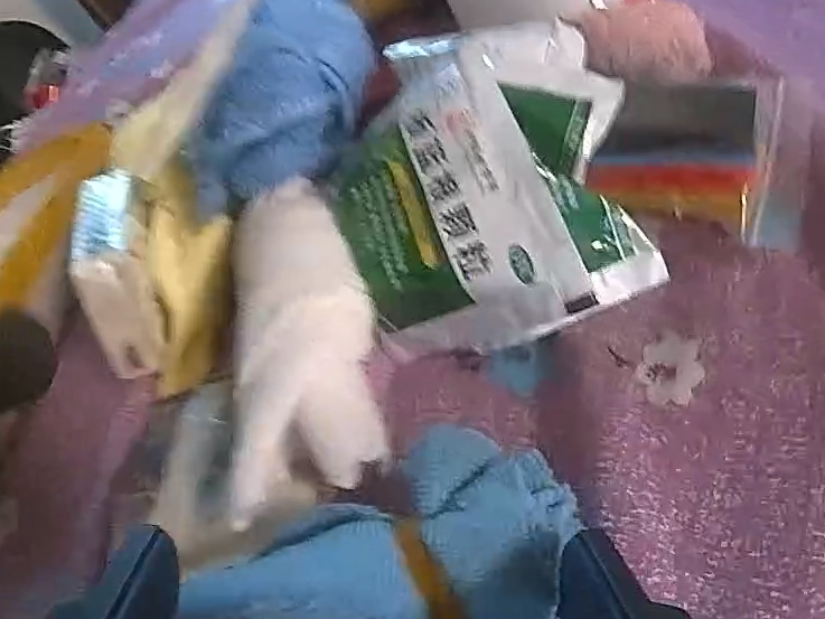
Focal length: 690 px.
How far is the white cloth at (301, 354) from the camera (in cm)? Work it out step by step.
Actual size: about 3.3 cm
Opposite edges: (235, 353), (368, 355)
Apparent size = sqrt((368 - 235)^2 + (355 - 353)^2) = 133 px
Distance = focal length * actual size / apparent size = 690 * 3.3 / 133 = 17.1 cm
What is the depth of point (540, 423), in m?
0.166
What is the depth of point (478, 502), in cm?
13.4
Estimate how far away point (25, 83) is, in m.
1.314
